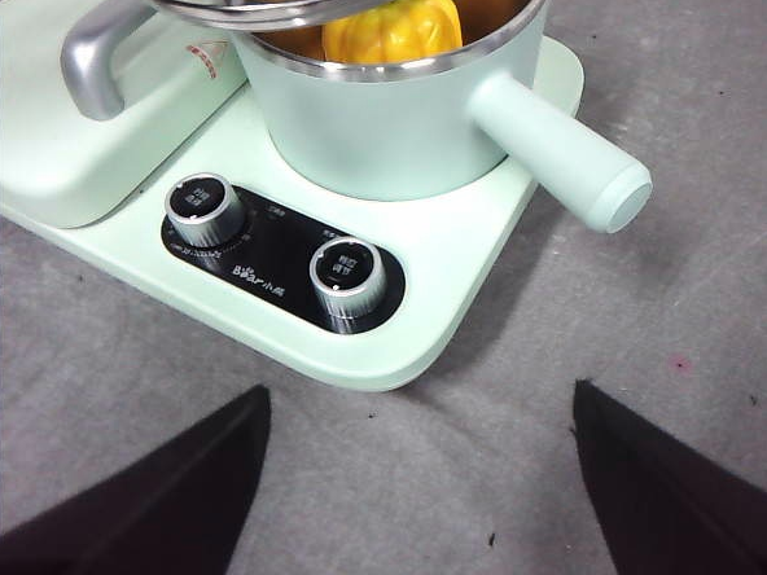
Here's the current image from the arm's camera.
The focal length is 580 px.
**Question:** lateral/vertical alignment correction for the steamer at pixel (384, 122)
Answer in cm. Return JSON. Positive means right and up.
**Answer:** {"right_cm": -1.6, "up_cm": 3.6}

**Question:** Does reaching the pumpkin at pixel (389, 20) mean moving the hand left or right? Return JSON.
**Answer:** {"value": "left"}

**Question:** up or down, gripper frame, gripper line to the pumpkin at pixel (389, 20), how far
Answer in cm. Return JSON. Use signs: + is up.
**Answer:** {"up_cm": 7.9}

